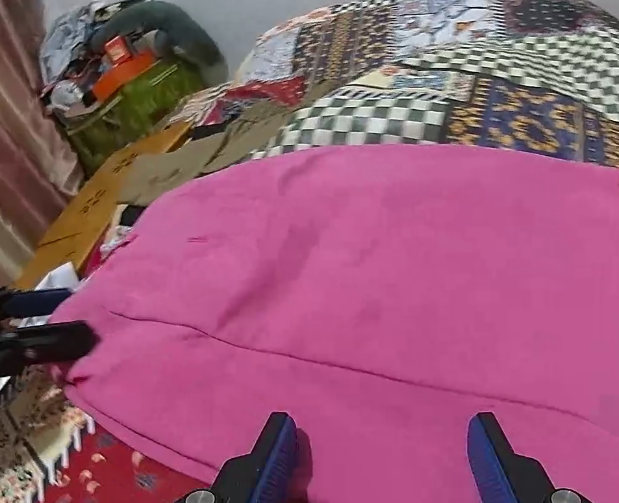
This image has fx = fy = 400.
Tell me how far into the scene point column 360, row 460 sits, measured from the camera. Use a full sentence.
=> Point column 360, row 460 appears at a camera distance of 10.7 cm.
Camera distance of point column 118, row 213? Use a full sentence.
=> Judging by eye, point column 118, row 213 is 55.1 cm from the camera.
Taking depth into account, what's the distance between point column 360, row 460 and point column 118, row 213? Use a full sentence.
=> The estimated distance from point column 118, row 213 to point column 360, row 460 is 55.1 cm.
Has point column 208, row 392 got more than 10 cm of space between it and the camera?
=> Yep.
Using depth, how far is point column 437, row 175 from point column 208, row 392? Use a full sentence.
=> Measured in 3D, the distance from point column 437, row 175 to point column 208, row 392 is 16.7 cm.
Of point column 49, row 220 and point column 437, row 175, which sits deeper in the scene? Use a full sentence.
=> Of the pair point column 49, row 220 and point column 437, row 175, the one farther out is point column 49, row 220.
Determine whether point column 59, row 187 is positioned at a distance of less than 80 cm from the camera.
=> Nope.
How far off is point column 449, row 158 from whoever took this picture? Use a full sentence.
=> The camera's distance to point column 449, row 158 comes out to 23.5 cm.
